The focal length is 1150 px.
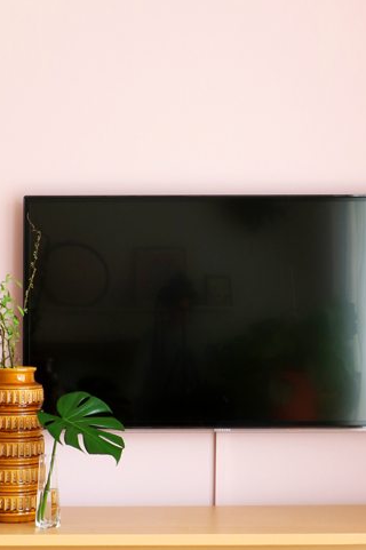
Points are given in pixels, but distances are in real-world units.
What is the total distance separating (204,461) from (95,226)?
30.5 inches

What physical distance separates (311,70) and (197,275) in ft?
2.31

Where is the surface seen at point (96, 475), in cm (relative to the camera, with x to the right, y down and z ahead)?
(-26, 60, 342)

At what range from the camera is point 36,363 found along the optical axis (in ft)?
10.9

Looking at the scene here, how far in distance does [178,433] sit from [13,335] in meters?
0.61

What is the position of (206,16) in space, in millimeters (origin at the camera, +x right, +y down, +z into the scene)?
(67, -766, 3481)

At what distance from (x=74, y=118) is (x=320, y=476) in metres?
1.30

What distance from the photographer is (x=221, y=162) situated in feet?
11.4

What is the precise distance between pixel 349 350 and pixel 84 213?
880 millimetres

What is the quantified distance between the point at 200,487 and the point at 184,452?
4.7 inches

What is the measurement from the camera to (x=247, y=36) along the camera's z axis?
11.4 feet

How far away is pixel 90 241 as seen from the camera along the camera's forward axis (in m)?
3.37

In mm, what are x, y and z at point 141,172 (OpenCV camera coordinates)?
(-126, -306, 3446)

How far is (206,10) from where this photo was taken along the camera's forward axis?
11.4ft

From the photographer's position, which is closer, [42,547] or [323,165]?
[42,547]

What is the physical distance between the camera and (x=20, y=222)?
343cm

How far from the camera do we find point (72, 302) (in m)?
3.36

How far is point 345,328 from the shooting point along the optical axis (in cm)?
342

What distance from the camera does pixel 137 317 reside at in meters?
3.37
